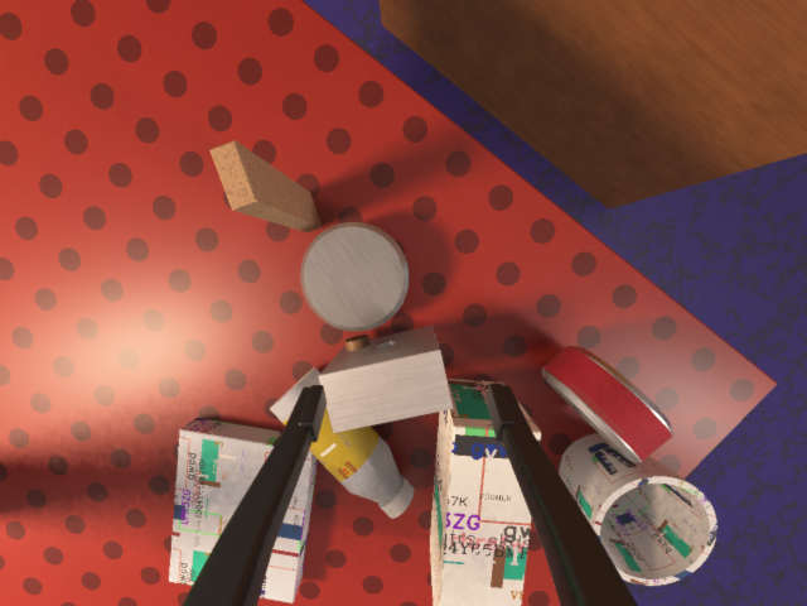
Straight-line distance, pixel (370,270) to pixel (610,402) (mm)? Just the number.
184
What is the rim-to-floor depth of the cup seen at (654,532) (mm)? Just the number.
65
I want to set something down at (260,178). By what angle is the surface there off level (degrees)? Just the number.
90
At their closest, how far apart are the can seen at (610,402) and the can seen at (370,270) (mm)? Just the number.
122
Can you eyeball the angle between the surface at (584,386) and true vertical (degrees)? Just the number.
38
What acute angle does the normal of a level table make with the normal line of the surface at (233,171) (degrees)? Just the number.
0
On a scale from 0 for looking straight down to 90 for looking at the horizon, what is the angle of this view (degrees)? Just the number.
7
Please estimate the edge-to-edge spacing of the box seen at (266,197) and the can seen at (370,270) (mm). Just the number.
11
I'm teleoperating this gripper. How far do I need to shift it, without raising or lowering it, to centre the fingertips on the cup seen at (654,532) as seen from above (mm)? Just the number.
217
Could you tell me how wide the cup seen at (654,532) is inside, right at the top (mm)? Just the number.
75
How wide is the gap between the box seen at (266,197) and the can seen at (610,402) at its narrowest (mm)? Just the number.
212
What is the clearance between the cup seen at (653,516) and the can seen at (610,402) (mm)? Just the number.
6
